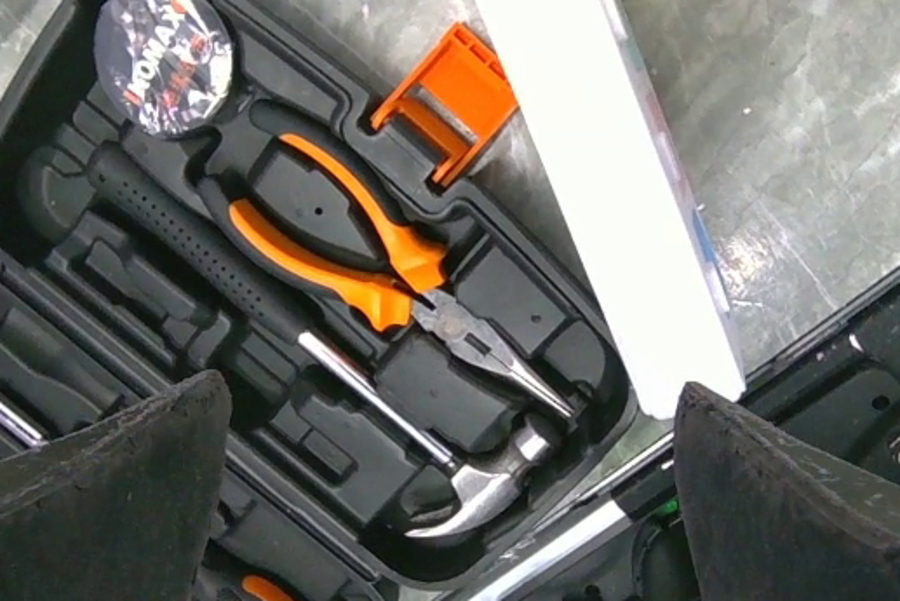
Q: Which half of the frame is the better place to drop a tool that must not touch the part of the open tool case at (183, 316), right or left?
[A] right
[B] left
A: [A]
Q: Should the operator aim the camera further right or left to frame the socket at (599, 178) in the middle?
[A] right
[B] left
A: [A]
